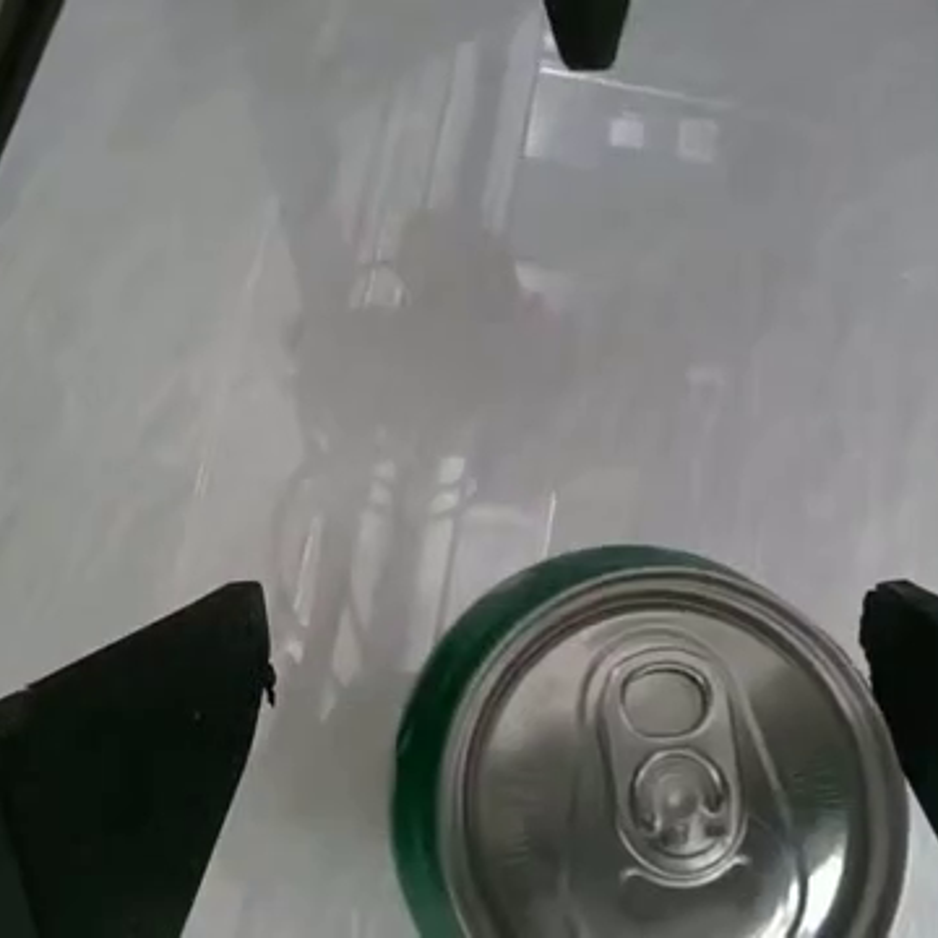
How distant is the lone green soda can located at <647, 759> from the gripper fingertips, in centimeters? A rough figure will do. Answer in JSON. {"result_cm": 2}
